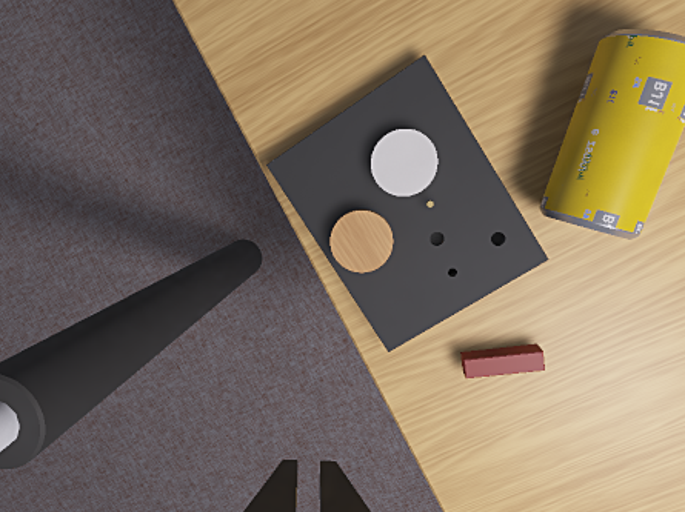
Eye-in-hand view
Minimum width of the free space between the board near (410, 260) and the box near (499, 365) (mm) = 33 mm
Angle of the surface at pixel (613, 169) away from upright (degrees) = 77°
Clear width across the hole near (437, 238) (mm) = 10 mm
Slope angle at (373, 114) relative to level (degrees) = 0°
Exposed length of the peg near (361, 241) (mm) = 11 mm
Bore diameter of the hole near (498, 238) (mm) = 10 mm
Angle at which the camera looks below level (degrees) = 81°
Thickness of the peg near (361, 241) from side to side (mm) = 46 mm
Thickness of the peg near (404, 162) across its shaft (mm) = 47 mm
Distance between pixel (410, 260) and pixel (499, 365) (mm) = 104 mm
